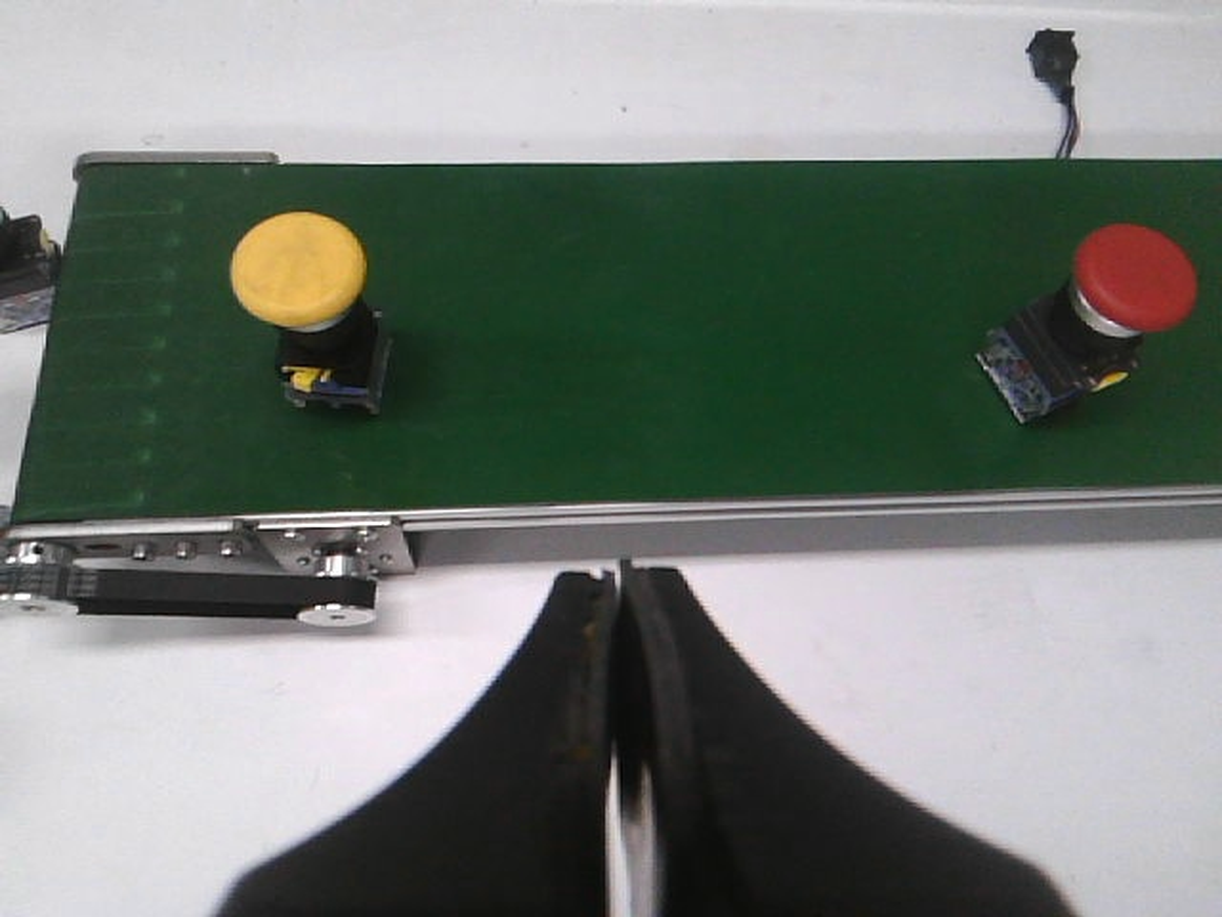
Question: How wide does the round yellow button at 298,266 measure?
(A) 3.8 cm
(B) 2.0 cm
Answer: A

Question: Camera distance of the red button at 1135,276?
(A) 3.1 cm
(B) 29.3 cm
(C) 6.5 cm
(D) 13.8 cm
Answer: B

